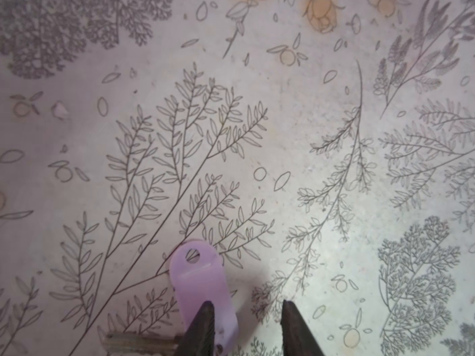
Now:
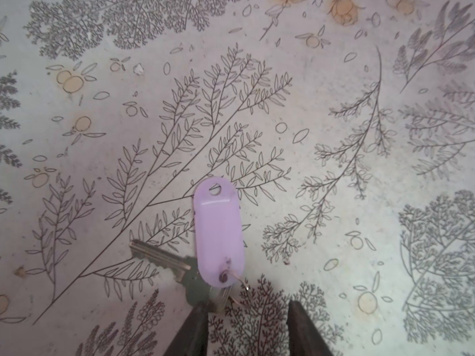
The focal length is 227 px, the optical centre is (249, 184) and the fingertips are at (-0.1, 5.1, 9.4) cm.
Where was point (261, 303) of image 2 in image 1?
out of view
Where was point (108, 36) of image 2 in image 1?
out of view
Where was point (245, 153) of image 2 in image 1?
[222, 210]
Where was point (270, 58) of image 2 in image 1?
[239, 83]
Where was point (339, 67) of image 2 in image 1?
[319, 90]
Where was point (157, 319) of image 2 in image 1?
out of view
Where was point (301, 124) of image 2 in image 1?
[281, 167]
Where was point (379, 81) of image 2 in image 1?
[360, 105]
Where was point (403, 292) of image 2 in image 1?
[380, 321]
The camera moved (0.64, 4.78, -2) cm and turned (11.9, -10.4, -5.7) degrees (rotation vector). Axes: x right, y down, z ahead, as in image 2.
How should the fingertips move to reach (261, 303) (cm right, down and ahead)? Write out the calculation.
Same point in image 1: out of view, so can't triangulate
Depth ≈ 10.6 cm
Right of the camera ≈ 0.6 cm
Down from the camera ≈ 5.2 cm
Offset = (right, down, depth) − fingertips = (0.6, 5.2, 10.6) − (-0.1, 5.1, 9.4) = (0.7, 0.1, 1.2) cm
Would closing now pinch that exact spot? maybe
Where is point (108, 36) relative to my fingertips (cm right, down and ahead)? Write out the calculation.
Same point in image 1: out of view, so can't triangulate
Depth ≈ 13.4 cm
Right of the camera ≈ -8.3 cm
Down from the camera ≈ -8.2 cm
Offset = (right, down, depth) − fingertips = (-8.3, -8.2, 13.4) − (-0.1, 5.1, 9.4) = (-8.2, -13.3, 4.0) cm
Would closing now pinch that exact spot? no
